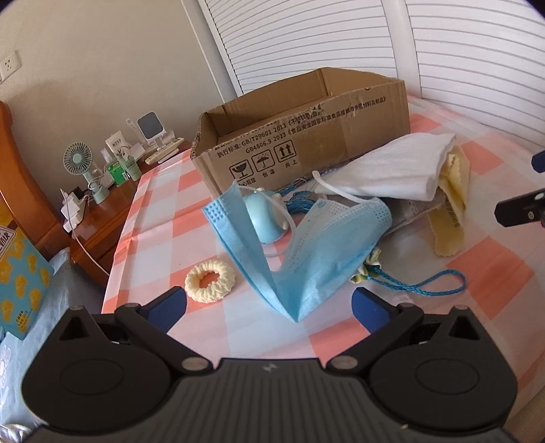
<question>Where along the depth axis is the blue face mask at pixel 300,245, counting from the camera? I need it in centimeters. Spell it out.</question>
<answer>Seventeen centimetres.</answer>
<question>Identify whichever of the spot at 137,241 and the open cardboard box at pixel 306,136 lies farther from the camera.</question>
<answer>The spot at 137,241.</answer>
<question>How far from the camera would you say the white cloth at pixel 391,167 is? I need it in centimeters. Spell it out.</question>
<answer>Eighteen centimetres.</answer>
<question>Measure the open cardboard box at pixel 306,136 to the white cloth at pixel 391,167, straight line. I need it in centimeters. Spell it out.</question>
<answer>Ten centimetres.</answer>
